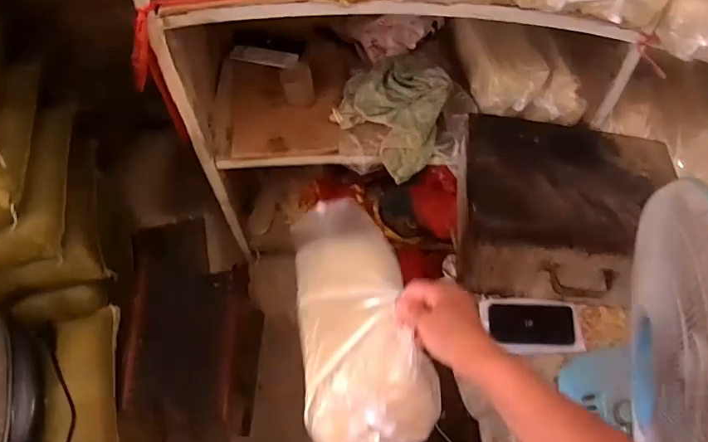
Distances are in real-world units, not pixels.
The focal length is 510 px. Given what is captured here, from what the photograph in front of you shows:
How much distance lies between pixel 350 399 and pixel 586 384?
512mm

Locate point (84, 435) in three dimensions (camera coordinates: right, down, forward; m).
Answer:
(-0.526, 0.395, 0.827)

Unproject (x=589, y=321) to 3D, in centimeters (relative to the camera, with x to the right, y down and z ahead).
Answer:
(44.0, 16.9, 87.1)

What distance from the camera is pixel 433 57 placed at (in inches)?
43.65

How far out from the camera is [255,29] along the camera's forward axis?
1211 mm

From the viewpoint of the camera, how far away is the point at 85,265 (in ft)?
3.24

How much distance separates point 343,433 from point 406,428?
67mm

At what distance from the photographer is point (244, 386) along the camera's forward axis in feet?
3.88

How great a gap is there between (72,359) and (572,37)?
1209 mm

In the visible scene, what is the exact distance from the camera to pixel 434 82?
3.419 feet

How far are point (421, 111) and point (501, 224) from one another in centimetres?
38.0

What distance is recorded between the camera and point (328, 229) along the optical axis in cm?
66.8

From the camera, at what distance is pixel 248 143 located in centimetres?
101.8

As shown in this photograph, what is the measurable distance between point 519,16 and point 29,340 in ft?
3.23

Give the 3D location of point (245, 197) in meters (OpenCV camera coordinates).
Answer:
(-0.301, -0.071, 1.425)

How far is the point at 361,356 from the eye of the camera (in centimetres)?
48.4

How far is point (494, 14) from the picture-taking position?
707mm
